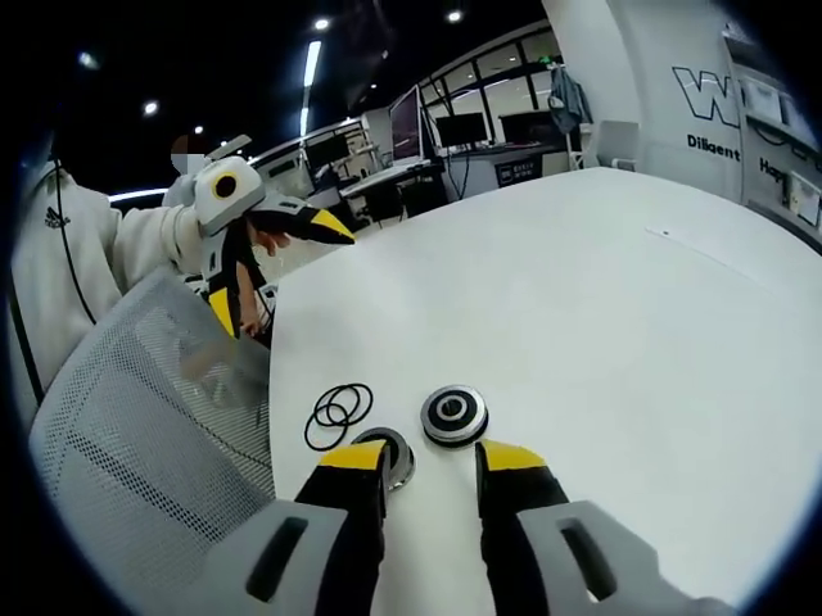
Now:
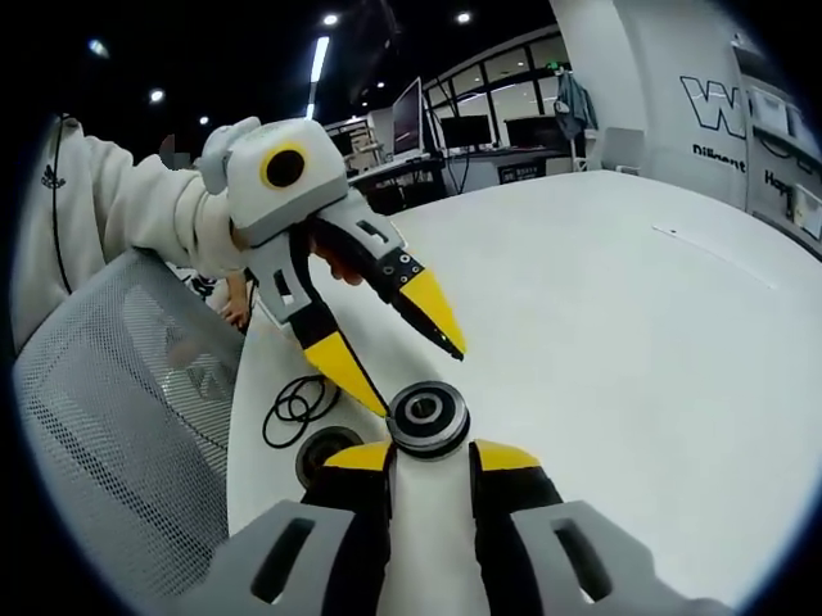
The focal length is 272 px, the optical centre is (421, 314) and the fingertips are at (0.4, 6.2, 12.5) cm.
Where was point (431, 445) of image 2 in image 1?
[460, 438]
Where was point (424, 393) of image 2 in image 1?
[451, 395]
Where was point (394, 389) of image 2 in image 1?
[423, 393]
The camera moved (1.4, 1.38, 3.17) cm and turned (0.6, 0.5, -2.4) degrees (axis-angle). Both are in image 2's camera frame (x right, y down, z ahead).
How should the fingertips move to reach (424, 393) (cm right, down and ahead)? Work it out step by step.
Same point in image 1: (451, 395)
Lens distortion: too large to triangulate
Estimated depth ≈ 14.0 cm
Right of the camera = (x - centre x) * depth / focal length = (424 - 421) * 14.0 / 272 = 0.2 cm
Down from the camera = (y - centre y) * depth / focal length = (393 - 314) * 14.0 / 272 = 4.1 cm
Offset = (right, down, depth) - fingertips = (0.2, 4.1, 14.0) - (0.4, 6.2, 12.5) = (-0.2, -2.1, 1.5) cm
Between the fingers? no
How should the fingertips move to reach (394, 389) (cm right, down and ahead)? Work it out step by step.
Same point in image 1: (423, 393)
Lens distortion: small
Corrected for the turn = (423, 393) rotated by (-0.6, -0.5, 2.4) degrees = (417, 396)
Disparity in x = 417 - 394 = 23 px
Pixels from centre = 417 - 421 = -4 px
Depth = (focal length * move right - pixels from centre * move ahead) / disparity = (272 * 1.4 - (-4) * 3.17) / 23 = (380.8 - (-12.68)) / 23 = 393.48 / 23 = 17.1 cm
Right of the camera = (x - centre x) * depth / focal length = (394 - 421) * 17.1 / 272 = -1.7 cm
Down from the camera = (y - centre y) * depth / focal length = (389 - 314) * 17.1 / 272 = 4.7 cm
Offset = (right, down, depth) - fingertips = (-1.7, 4.7, 17.1) - (0.4, 6.2, 12.5) = (-2.1, -1.5, 4.6) cm
Between the fingers? no
